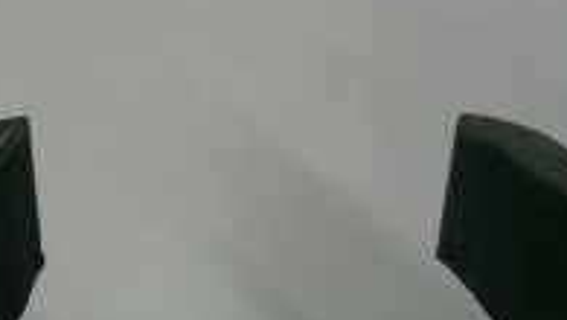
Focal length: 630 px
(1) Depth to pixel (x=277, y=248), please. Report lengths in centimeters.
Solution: Its depth is about 17.6cm.
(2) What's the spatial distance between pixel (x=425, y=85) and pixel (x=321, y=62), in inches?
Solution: Best guess: 1.3in.
